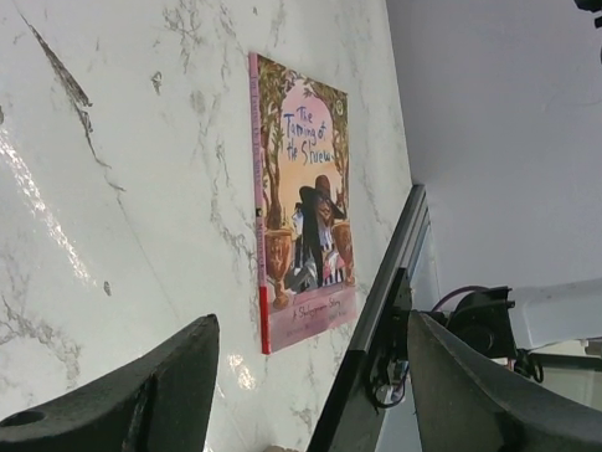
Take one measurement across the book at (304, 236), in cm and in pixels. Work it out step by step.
Real size ~ 19.6 cm
Edge pixels: (298, 74), (308, 337)
Size in pixels = sqrt((308 - 298)**2 + (337 - 74)**2) = 263 px
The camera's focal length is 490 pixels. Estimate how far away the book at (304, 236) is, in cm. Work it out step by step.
Depth = focal length * real size / size in pixels = 490 * 19.6 / 263 = 36.5 cm
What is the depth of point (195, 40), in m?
0.26
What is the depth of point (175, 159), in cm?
24.8
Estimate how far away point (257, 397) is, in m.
0.33
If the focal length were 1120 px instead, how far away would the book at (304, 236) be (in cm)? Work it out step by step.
Depth = focal length * real size / size in pixels = 1120 * 19.6 / 263 = 83.5 cm
